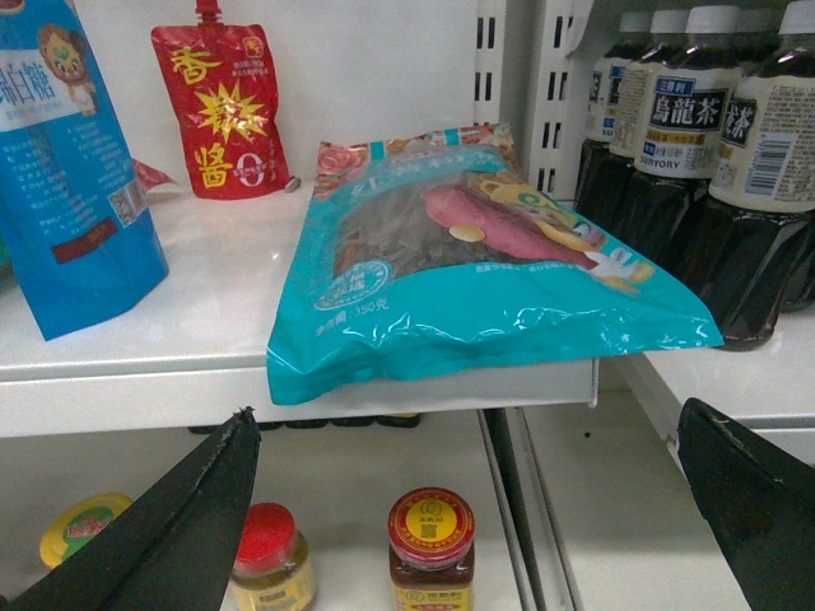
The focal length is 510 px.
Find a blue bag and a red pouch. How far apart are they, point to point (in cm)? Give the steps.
Blue bag: pixel (64, 167), depth ≈ 26.5 cm
Red pouch: pixel (218, 107), depth ≈ 46.2 cm
Difference across the image ≈ 11.4 cm
Depth difference = 46.2 − 26.5 = 19.7 cm
Straight-line distance = √(difference across the image² + depth difference²) = √(11.4² + 19.7²) = 22.8 cm
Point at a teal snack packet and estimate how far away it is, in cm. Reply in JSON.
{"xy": [471, 281], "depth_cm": 24.4}
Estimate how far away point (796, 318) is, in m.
0.39
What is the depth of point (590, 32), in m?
0.50
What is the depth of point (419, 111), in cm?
52.9
